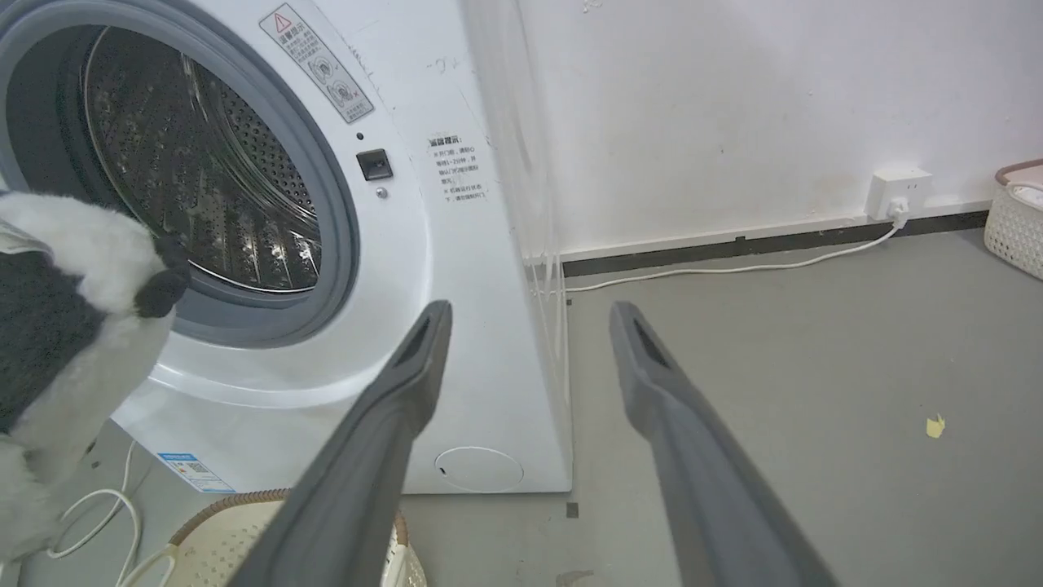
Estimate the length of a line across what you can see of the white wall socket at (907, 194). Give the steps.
True size: about 12.0 cm
Edges: (869, 194), (933, 194)
Size in the image = 933 - 869 = 64 px
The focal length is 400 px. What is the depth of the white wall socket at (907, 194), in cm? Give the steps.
Depth = focal length * true size / size in the image = 400 * 12.0 / 64 = 75.0 cm
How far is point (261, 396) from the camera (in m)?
0.472
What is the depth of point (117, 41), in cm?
34.8
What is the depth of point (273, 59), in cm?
26.5
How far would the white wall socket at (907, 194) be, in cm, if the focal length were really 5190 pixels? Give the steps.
Depth = focal length * true size / size in the image = 5190 * 12.0 / 64 = 973.1 cm
